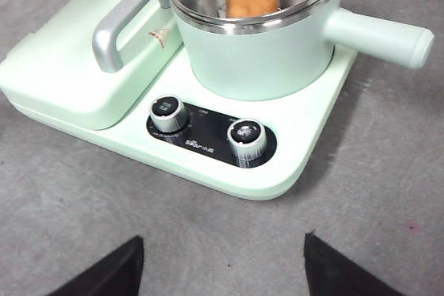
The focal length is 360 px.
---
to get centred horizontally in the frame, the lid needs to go right.
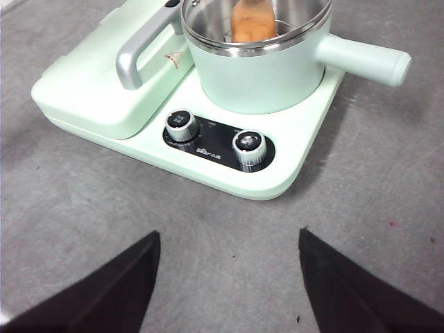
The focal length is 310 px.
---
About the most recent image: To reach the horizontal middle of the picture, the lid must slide right.
